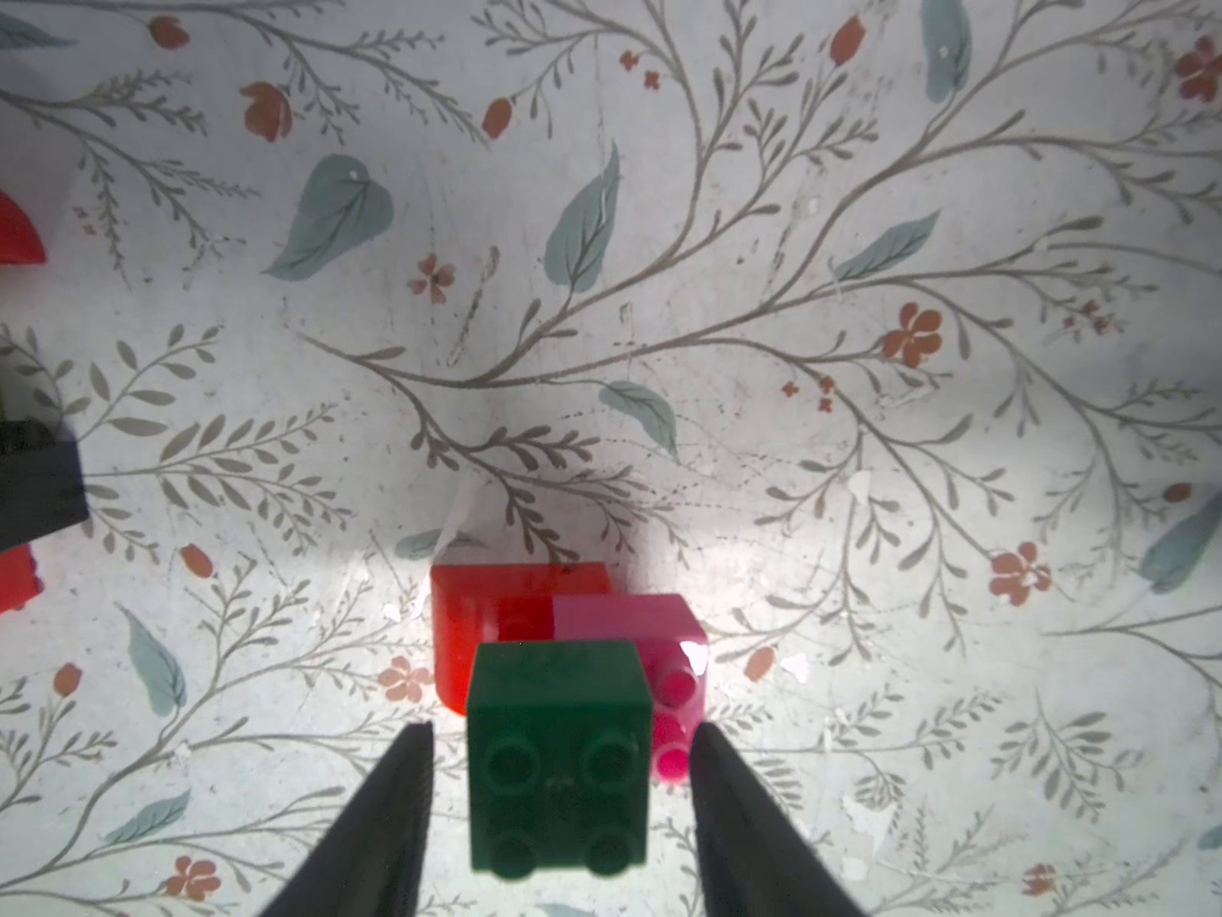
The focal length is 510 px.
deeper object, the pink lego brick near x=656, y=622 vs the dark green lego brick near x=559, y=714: The pink lego brick.
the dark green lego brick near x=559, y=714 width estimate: 1.2 in.
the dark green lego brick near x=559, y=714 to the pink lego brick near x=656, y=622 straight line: 1.3 in.
